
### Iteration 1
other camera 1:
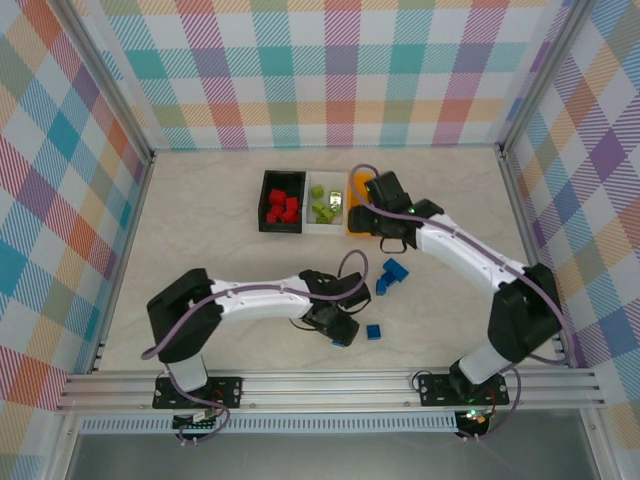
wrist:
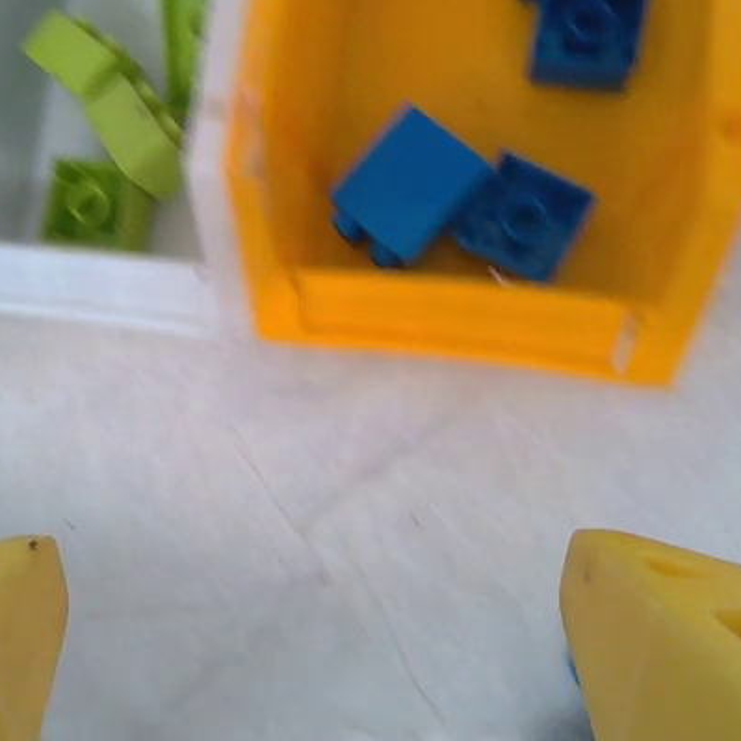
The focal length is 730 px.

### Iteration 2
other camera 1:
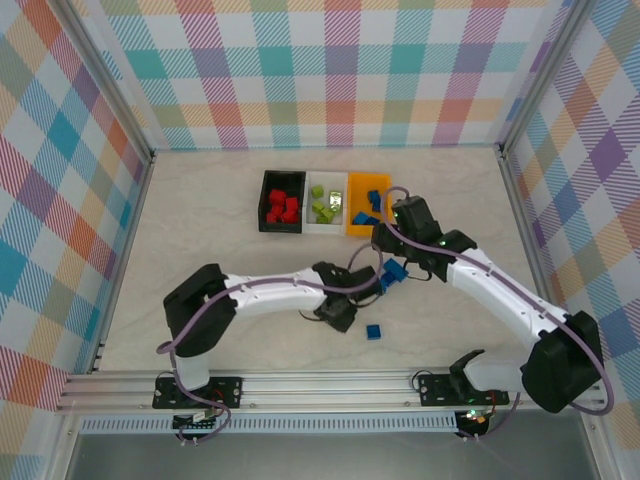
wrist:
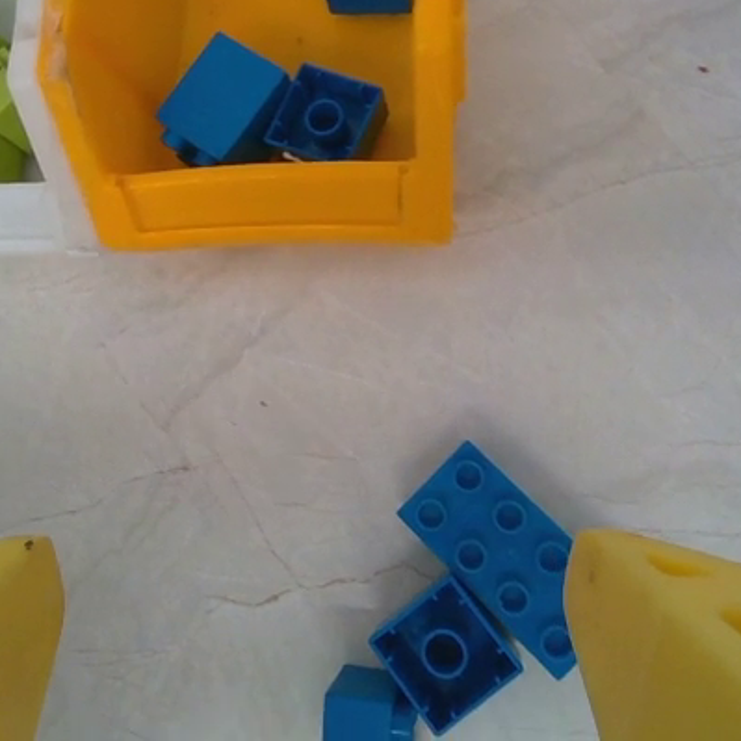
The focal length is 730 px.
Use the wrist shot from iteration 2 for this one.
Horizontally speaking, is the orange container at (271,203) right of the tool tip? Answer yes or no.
no
